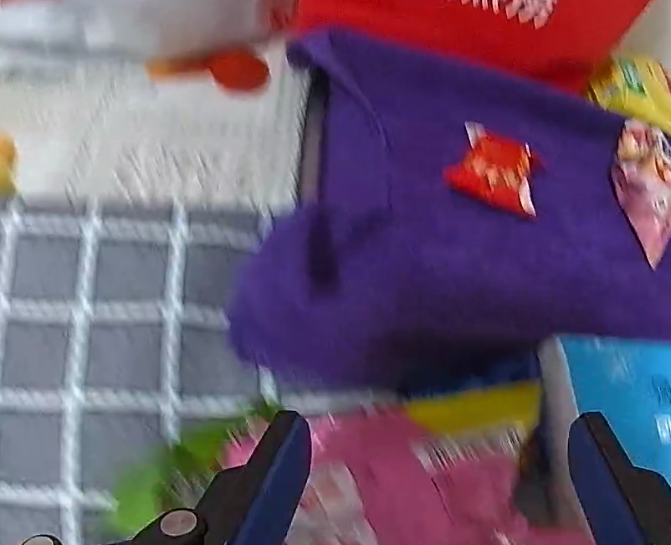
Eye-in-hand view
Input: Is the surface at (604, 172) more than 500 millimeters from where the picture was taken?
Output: No.
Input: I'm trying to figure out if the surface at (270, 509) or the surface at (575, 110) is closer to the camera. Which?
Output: The surface at (270, 509).
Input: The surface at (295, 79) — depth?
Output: 328 millimeters.
